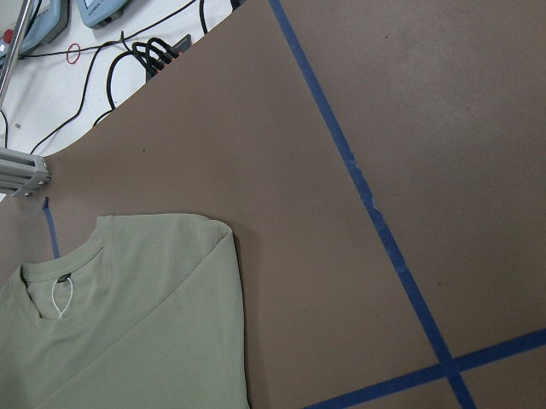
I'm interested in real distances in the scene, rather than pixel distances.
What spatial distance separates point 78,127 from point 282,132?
484 mm

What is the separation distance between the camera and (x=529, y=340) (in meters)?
0.271

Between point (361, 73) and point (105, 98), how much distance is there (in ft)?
1.625

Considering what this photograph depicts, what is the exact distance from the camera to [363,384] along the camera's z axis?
31.8 centimetres

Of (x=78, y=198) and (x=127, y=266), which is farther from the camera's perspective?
(x=78, y=198)

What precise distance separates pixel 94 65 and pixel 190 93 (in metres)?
0.363

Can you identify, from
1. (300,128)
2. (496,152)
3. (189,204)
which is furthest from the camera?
(189,204)

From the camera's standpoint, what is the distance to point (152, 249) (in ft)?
1.451

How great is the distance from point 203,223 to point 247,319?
10.7 centimetres

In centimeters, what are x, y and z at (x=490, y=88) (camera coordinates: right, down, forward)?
(16.7, -8.9, 30.4)

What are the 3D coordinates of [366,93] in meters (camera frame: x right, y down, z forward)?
(0.082, -0.098, 0.351)

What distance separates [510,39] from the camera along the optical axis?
30.2 centimetres

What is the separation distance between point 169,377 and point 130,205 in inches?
7.81

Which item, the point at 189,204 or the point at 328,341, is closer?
the point at 328,341

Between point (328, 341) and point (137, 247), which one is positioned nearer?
point (328, 341)

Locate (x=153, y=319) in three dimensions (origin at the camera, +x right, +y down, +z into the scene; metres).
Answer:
(-0.130, 0.125, 0.426)

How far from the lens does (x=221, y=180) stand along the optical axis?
41.3 centimetres

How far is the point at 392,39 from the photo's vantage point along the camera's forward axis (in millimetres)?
347

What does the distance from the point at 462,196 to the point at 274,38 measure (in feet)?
0.794

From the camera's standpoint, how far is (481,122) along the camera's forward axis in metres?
0.304

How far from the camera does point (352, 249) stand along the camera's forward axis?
0.337 m

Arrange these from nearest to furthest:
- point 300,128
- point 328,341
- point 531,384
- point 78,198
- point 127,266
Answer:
1. point 531,384
2. point 328,341
3. point 300,128
4. point 127,266
5. point 78,198

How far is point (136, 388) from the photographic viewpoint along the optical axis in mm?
424
